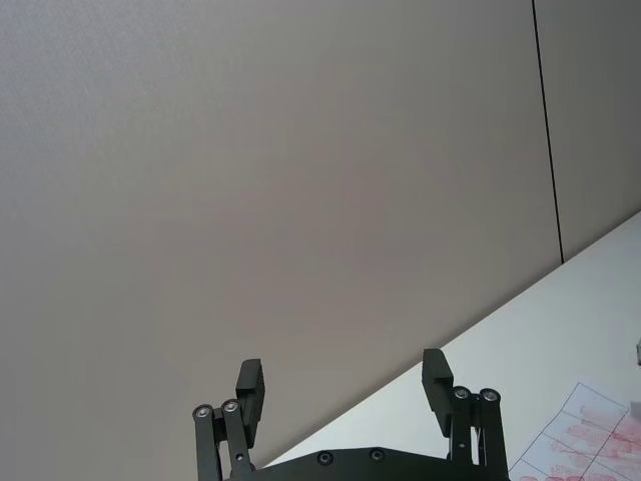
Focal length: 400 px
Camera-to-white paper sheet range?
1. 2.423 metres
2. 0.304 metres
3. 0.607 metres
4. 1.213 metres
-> 2
